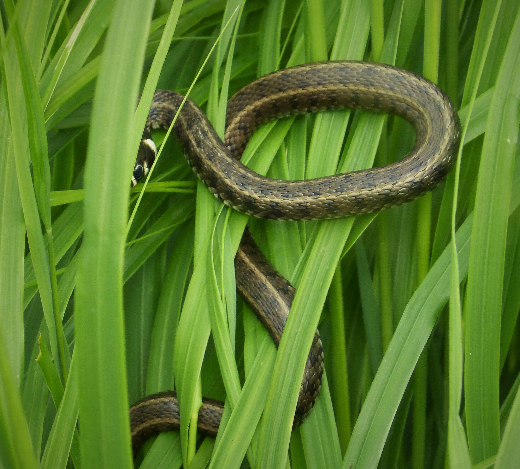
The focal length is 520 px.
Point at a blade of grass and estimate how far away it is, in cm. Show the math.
Position in the image: (312, 299)
Opposite edges: (262, 465), (399, 5)
Size in the image = sqrt((399 - 262)^2 + (465 - 5)^2) = 480 px
Actual size ≈ 23.0 cm
Distance = focal length * actual size / size in the image = 520 * 23.0 / 480 = 24.9 cm
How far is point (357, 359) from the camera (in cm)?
31.5
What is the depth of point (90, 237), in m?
0.168
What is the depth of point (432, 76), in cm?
28.6
